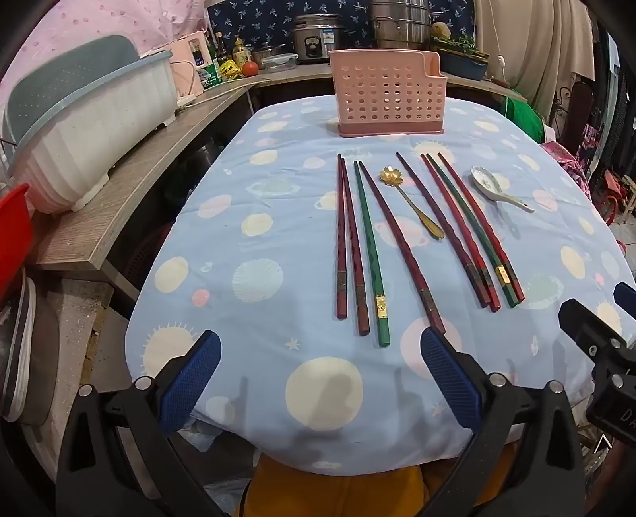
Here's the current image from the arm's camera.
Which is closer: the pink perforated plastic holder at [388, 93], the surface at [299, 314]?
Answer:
The surface at [299, 314].
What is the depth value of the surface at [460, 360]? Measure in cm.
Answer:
7.7 cm.
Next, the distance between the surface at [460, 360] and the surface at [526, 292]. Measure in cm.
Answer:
15.6 cm.
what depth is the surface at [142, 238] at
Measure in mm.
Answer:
566 mm.
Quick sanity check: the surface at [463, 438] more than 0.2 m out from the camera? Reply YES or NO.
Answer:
NO.
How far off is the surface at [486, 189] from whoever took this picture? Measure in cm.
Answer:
23.4 cm.
